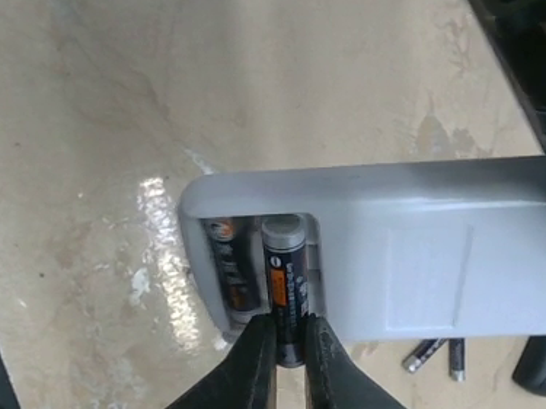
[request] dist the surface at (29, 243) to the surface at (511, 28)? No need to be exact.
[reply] 25 cm
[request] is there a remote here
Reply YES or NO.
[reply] YES
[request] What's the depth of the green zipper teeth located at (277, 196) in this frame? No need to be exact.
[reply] I don't see the green zipper teeth anywhere in the frame.
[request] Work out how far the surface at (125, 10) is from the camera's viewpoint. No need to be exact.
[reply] 27 cm
